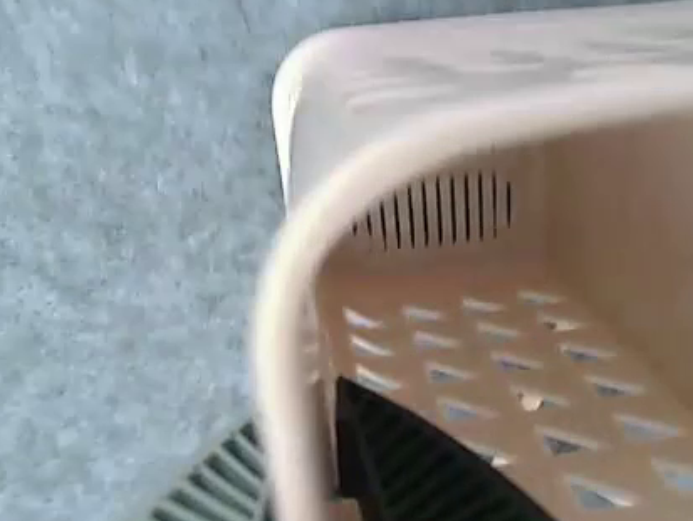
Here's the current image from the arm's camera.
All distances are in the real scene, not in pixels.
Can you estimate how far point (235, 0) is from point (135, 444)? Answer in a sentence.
The segment joining point (135, 444) and point (235, 0) has a length of 5.1 inches.
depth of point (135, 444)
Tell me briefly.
Point (135, 444) lies at roughly 8.8 inches from the camera.
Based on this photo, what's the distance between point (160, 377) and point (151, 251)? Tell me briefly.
The distance from point (160, 377) to point (151, 251) is 1.4 inches.
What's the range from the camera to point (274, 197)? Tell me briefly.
The distance between the lens and point (274, 197) is 8.6 inches.
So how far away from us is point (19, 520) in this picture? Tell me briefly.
The scene depth at point (19, 520) is 8.8 inches.
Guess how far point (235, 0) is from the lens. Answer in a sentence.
In this image, the depth of point (235, 0) is roughly 8.5 inches.
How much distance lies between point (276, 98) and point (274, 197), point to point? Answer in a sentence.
The segment joining point (276, 98) and point (274, 197) has a length of 1.1 inches.
